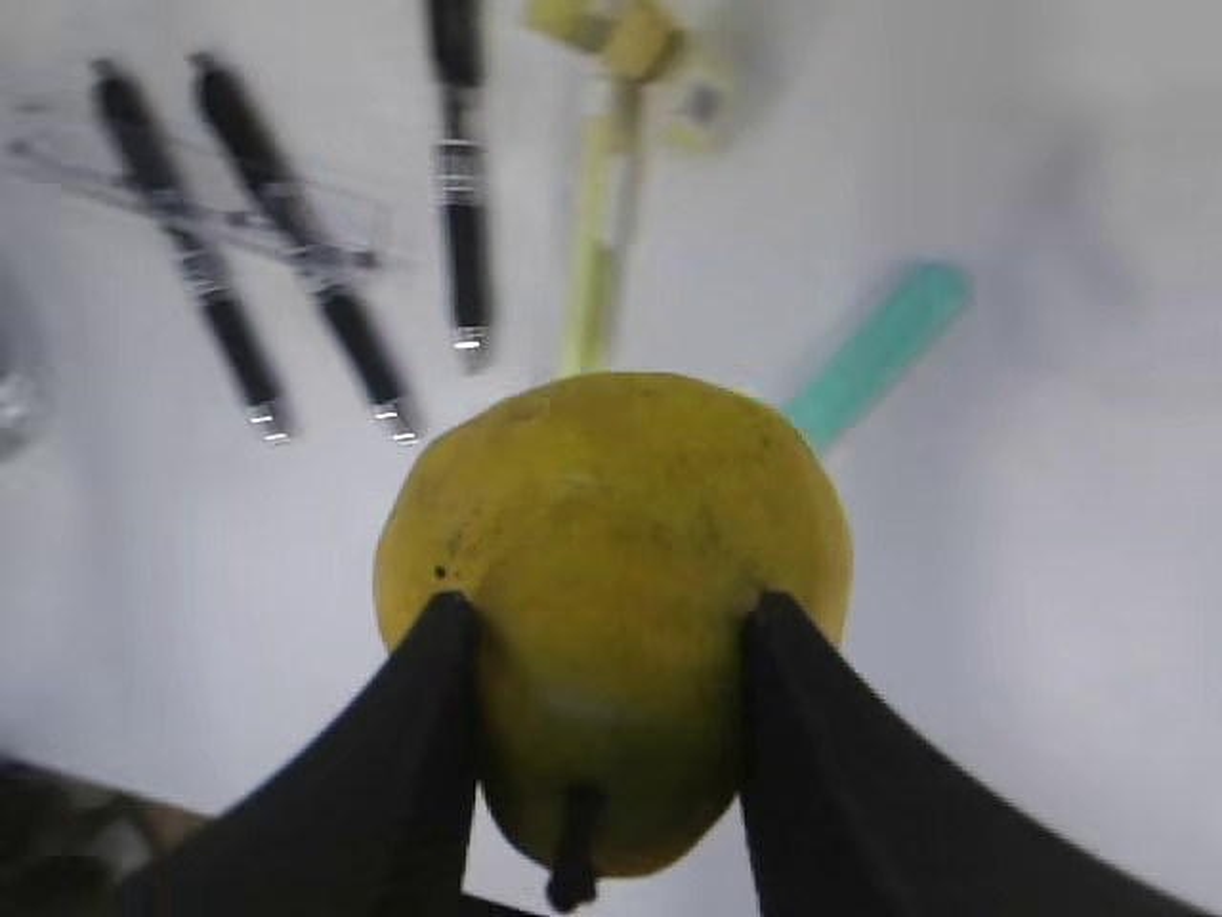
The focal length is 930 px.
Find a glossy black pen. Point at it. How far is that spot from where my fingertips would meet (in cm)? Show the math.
Where the fingertips would meet: pixel (605, 618), depth ≈ 12.1 cm
Glossy black pen: pixel (121, 106), depth ≈ 32.8 cm
Forward = object depth - fingertip depth = 32.8 - 12.1 = 20.7 cm
Right of the fingertips ≈ -17.0 cm
Down from the fingertips ≈ -13.5 cm
Distance = sqrt(forward^2 + right^2 + down^2) = sqrt(20.7^2 + (-17.0)^2 + (-13.5)^2) = 30.0 cm
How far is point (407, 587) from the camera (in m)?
0.133
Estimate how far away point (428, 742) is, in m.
0.085
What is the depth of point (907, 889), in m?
0.062
